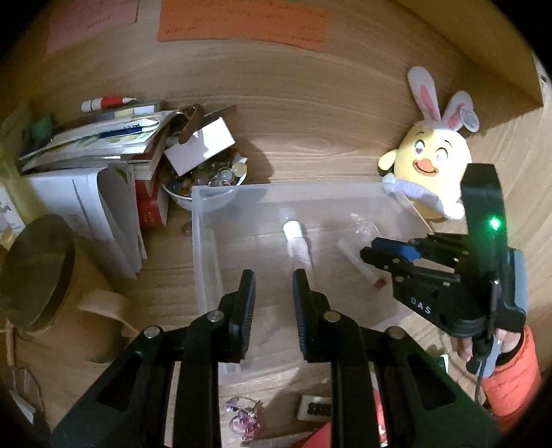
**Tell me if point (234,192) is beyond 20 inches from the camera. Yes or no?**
No

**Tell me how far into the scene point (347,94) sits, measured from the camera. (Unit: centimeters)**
Approx. 27.0 centimeters

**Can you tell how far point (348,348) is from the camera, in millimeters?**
Approx. 58 millimeters

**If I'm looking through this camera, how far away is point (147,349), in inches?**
Approx. 2.1 inches

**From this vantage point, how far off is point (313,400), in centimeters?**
Approx. 12.7 centimeters

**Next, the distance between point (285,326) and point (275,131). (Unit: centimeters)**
Approx. 25.8 centimeters

